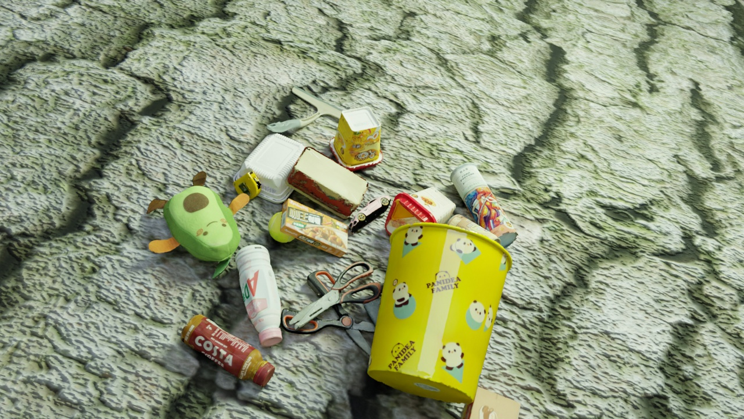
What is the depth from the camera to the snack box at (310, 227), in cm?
111.8
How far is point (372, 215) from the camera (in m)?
1.171
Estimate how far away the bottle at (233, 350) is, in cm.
94.6
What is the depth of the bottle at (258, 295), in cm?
102.2
